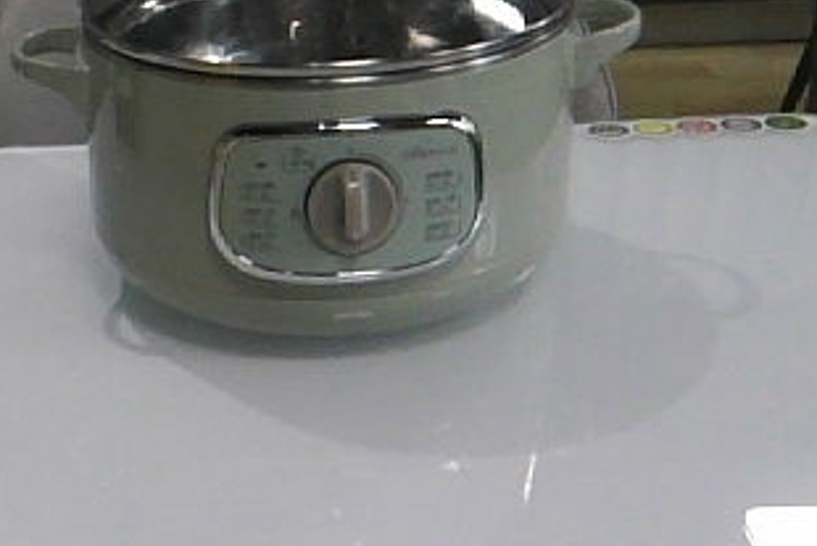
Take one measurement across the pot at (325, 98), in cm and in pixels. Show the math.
Actual size ≈ 25.3 cm
Edges: (83, 1), (560, 226)
Size in the image = √((560 − 83)² + (226 − 1)²) = 527 px
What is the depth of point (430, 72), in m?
0.537
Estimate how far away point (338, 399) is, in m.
0.581
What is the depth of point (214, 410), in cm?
57.8
